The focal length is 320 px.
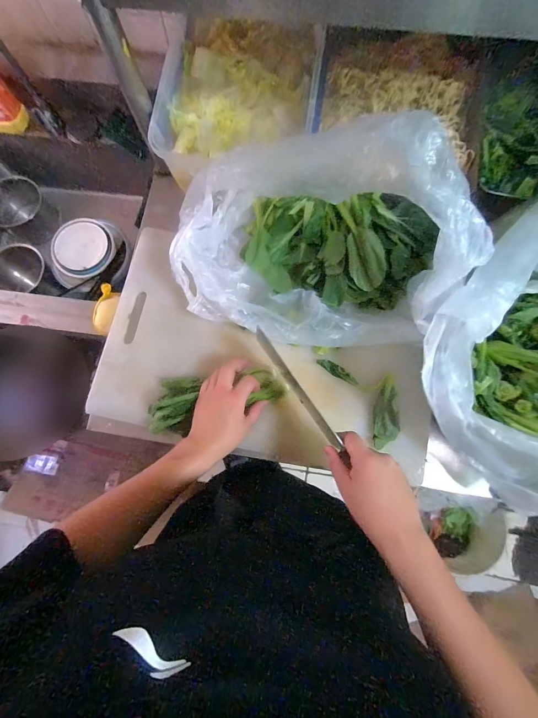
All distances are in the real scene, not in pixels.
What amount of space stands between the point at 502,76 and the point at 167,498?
0.848 metres

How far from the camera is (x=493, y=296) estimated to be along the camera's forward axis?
0.340 metres

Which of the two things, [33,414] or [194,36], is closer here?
[194,36]

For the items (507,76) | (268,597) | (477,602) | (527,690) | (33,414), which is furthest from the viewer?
(33,414)

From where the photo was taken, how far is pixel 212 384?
46.1cm

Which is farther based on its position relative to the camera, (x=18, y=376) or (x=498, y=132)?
(x=18, y=376)

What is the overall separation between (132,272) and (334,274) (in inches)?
13.91

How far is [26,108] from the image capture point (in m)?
0.742

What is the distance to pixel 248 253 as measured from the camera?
0.499 meters

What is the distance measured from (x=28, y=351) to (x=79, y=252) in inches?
36.20

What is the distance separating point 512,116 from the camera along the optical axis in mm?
547

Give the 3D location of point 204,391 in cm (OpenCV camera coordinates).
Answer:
(-9.5, 4.8, 46.9)

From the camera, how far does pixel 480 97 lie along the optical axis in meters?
0.556

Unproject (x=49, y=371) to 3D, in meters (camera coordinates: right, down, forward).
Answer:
(-1.026, 0.058, 1.495)

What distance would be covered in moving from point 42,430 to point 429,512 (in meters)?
1.631

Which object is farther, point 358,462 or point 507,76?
point 507,76

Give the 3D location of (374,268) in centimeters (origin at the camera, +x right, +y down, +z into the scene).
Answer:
(15.6, -13.3, 47.2)

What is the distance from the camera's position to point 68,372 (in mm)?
1517

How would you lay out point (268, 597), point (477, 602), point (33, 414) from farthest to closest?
point (33, 414)
point (477, 602)
point (268, 597)

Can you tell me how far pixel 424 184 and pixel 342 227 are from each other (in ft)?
0.776

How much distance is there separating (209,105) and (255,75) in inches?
3.76

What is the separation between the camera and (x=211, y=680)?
42.6 cm

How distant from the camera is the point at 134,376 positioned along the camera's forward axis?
53.2 cm
